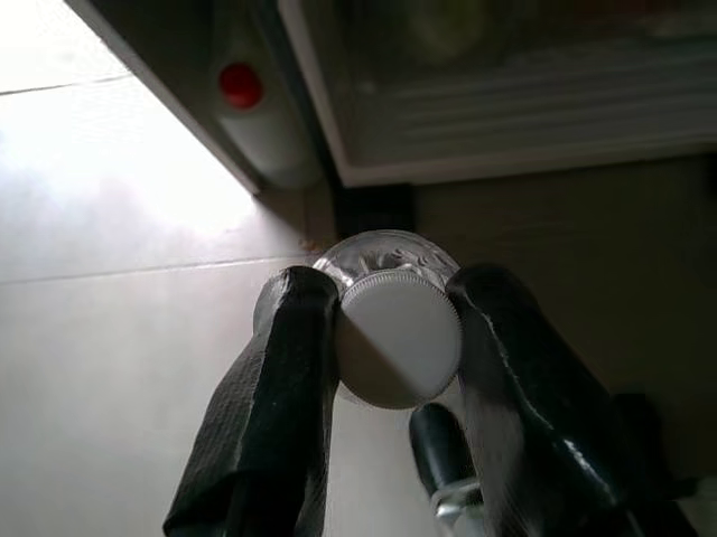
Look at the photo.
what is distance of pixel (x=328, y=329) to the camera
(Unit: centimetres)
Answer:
8.1 centimetres
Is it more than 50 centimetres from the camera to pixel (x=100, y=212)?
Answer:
yes
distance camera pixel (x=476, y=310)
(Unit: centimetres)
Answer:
8.1 centimetres
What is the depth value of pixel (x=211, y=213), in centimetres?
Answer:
71.4 centimetres
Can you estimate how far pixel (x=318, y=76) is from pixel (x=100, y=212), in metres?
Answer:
0.521 metres
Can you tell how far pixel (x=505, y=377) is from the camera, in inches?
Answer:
2.6 inches
